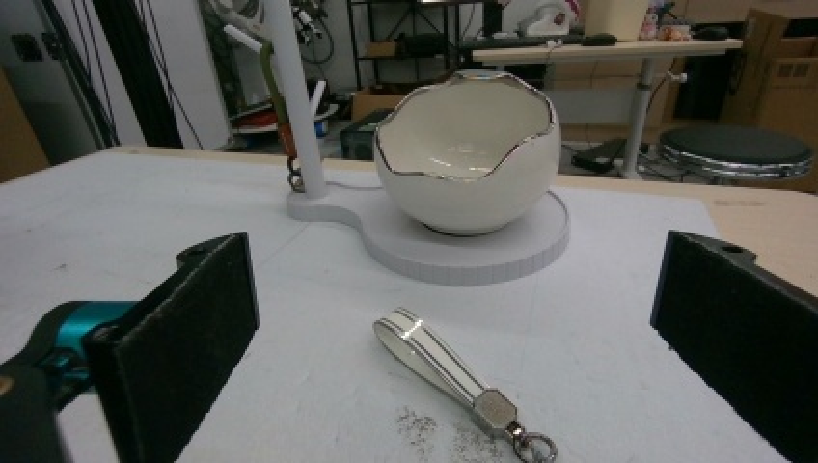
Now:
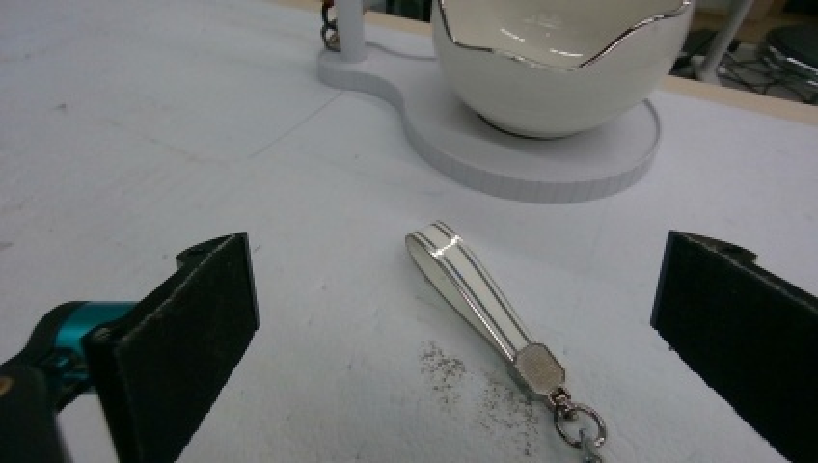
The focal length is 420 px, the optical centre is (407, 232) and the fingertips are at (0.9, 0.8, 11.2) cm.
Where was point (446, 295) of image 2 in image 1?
[413, 367]
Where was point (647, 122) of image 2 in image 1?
[558, 210]
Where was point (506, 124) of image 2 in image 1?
[446, 227]
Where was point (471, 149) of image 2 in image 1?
[420, 250]
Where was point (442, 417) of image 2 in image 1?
out of view
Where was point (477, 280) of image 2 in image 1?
[435, 348]
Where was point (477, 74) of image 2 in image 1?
[414, 192]
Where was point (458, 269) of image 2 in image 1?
[420, 342]
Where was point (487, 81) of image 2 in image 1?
[422, 196]
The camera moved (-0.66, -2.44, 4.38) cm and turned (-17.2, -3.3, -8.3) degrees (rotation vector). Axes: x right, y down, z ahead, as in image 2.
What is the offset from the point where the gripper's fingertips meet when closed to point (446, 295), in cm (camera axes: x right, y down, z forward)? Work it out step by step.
Match in image 1: (413, 367)
Lens distortion: small
Without the rotation = (413, 367) rotated by (17.2, 3.3, 8.3) degrees = (427, 238)
Parallax in y = 238 - 295 = -57 px
Pixels from centre = 238 - 232 = 6 px
Depth = (focal length · move down - pixels from centre · move ahead) / parallax = (420 · (-2.44) - 6 · 4.38) / (-57) = (-1024.8 - 26.28) / (-57) = -1051.08 / (-57) = 18.4 cm
Right of the camera = (x - centre x) · depth / focal length = (446 - 407) · 18.4 / 420 = 1.7 cm
Down from the camera = (y - centre y) · depth / focal length = (295 - 232) · 18.4 / 420 = 2.8 cm
Offset = (right, down, depth) - fingertips = (1.7, 2.8, 18.4) - (0.9, 0.8, 11.2) = (0.8, 2.0, 7.2) cm
Between the fingers? no
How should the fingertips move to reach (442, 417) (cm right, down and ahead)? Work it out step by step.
Match in image 1: out of view, so can't triangulate
Estimated depth ≈ 15.3 cm
Right of the camera = (x - centre x) · depth / focal length = (442 - 407) · 15.3 / 420 = 1.3 cm
Down from the camera = (y - centre y) · depth / focal length = (417 - 232) · 15.3 / 420 = 6.7 cm
Offset = (right, down, depth) - fingertips = (1.3, 6.7, 15.3) - (0.9, 0.8, 11.2) = (0.4, 5.9, 4.1) cm
Between the fingers? no
